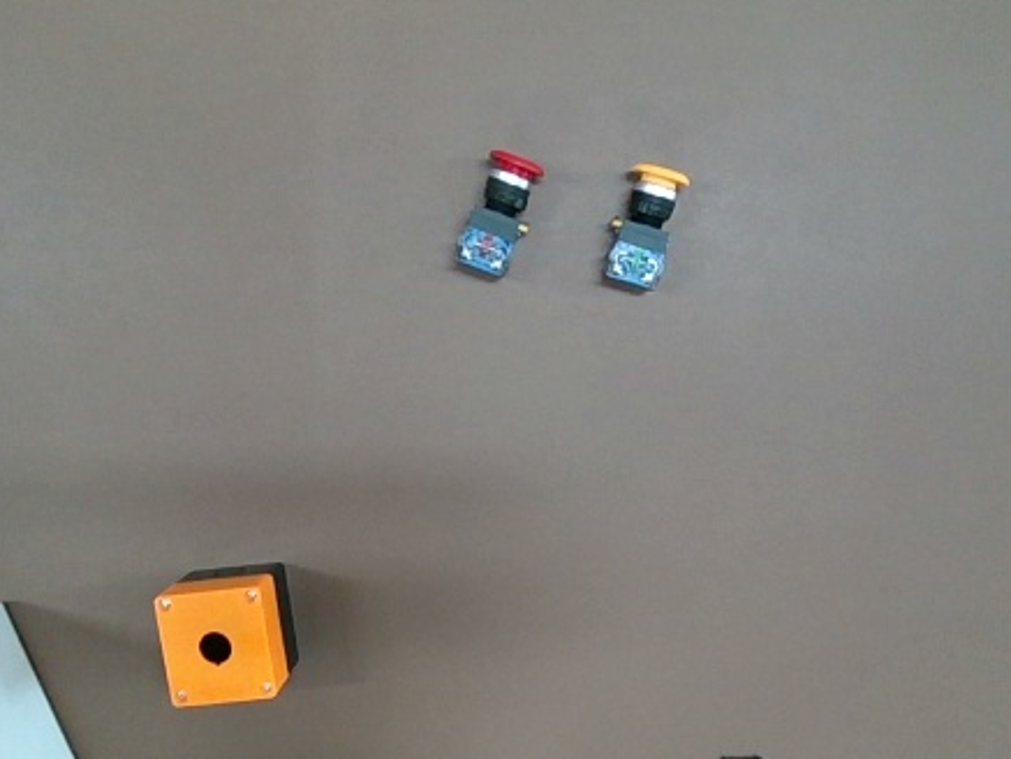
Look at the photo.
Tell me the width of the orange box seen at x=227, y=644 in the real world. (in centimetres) 8.5 centimetres
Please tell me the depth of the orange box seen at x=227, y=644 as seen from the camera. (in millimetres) 601 millimetres
